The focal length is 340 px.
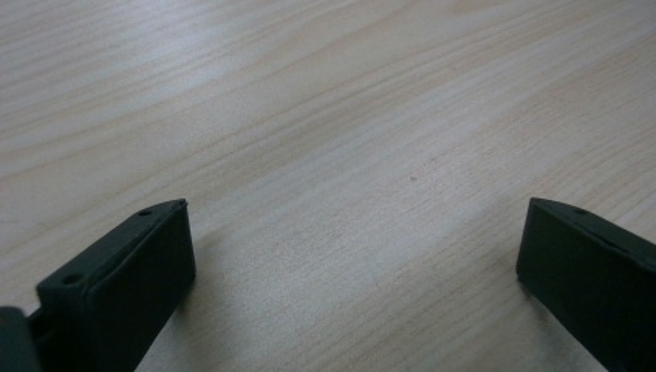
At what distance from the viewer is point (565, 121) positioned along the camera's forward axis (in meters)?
0.127

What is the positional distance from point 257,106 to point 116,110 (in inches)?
2.07

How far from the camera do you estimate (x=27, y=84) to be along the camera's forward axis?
0.129 m

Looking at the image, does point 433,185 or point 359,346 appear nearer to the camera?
point 359,346

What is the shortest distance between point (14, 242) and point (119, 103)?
57mm

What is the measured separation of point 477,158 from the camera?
11.9cm

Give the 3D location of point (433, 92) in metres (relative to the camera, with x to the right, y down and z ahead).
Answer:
(0.042, -0.038, 0.134)

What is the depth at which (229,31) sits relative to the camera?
146 millimetres

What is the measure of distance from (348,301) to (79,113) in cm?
11.8

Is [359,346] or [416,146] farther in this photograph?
[416,146]

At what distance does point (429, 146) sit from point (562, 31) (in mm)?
95

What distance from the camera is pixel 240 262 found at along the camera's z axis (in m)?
0.103

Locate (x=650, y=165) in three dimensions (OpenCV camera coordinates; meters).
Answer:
(0.115, -0.008, 0.119)

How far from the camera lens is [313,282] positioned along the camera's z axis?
0.100m

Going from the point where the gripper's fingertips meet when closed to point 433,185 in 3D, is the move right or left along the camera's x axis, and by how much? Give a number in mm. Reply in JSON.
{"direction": "right", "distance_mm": 26}

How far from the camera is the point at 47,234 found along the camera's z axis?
105 millimetres

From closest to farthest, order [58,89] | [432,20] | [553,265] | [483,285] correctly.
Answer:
[553,265]
[483,285]
[58,89]
[432,20]

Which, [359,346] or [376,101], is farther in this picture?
[376,101]

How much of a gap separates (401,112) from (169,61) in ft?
0.317

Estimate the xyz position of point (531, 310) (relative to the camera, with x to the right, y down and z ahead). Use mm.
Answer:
(60, 37, 98)

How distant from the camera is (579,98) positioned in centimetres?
13.3

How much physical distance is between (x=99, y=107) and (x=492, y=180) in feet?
0.478

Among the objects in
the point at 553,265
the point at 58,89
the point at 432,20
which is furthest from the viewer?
the point at 432,20

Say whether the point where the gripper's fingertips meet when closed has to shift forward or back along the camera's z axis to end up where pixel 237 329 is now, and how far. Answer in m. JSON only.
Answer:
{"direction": "back", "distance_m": 0.019}

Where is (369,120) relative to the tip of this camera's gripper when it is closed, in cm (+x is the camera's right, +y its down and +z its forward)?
(0.6, -3.2, 1.3)

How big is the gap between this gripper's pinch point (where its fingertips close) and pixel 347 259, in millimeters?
18

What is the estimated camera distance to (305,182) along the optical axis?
0.376 ft
